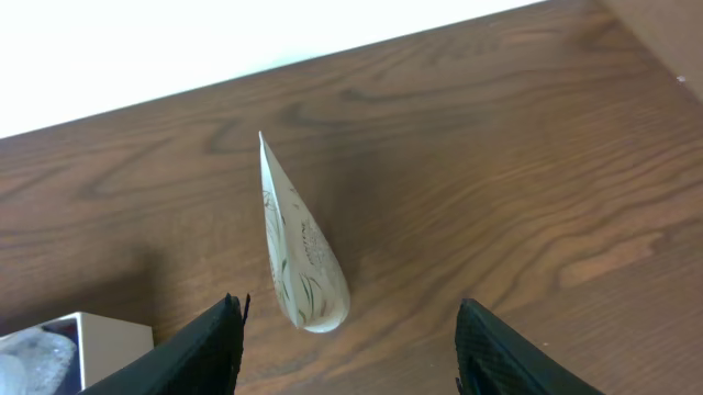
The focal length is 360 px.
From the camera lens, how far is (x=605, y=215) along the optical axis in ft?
1.149

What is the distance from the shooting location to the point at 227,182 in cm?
37.3

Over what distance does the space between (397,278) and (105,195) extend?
0.309 metres

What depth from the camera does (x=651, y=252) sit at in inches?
13.08

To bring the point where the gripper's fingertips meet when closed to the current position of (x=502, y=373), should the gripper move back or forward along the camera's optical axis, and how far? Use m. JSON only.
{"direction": "back", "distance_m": 0.026}

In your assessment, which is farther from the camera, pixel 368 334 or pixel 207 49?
pixel 207 49

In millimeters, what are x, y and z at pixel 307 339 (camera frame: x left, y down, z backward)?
(35, 123, -303)

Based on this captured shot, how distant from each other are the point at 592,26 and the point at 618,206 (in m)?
0.272

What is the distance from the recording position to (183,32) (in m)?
0.350

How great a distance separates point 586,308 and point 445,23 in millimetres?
373

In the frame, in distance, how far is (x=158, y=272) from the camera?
33.1 cm

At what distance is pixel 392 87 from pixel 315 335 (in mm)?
290

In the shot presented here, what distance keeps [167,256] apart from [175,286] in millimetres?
32

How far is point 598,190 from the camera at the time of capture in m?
0.363

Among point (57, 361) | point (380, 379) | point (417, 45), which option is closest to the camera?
point (57, 361)

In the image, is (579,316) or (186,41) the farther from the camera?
(186,41)

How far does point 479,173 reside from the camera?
373 mm

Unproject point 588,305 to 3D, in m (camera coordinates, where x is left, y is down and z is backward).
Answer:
(-0.212, 0.097, -0.312)

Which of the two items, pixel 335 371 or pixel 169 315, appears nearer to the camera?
pixel 335 371

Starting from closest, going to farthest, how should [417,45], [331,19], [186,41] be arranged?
[186,41] → [331,19] → [417,45]

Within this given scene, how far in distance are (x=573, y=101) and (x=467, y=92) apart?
4.89 inches

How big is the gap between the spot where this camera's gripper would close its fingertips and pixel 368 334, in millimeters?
227

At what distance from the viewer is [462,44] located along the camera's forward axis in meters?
0.459

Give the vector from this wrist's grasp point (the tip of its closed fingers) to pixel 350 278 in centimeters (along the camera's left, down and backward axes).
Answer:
(-0.3, 4.0, -23.1)

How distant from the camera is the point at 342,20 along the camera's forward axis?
40.6 cm

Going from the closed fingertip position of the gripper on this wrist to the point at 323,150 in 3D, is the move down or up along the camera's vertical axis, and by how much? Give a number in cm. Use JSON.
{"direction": "up", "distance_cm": 8.4}

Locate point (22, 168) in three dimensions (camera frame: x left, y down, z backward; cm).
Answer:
(35.3, -3.0, -38.2)
